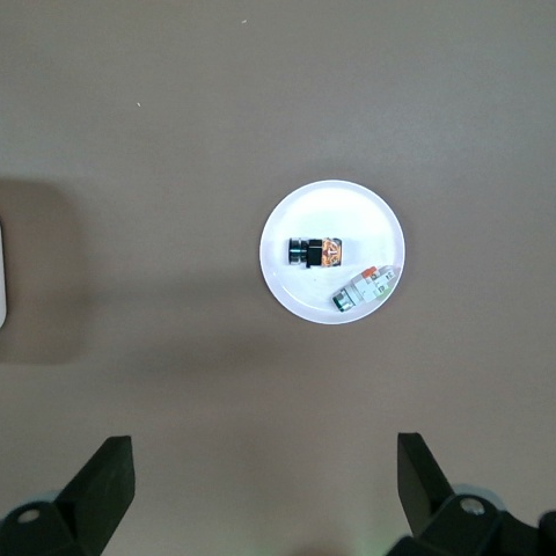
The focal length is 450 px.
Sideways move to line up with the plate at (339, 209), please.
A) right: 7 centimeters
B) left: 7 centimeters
A) right: 7 centimeters
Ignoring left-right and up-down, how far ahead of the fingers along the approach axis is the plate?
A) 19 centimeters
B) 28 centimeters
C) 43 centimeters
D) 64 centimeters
C) 43 centimeters
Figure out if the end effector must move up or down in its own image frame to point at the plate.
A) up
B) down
A) up
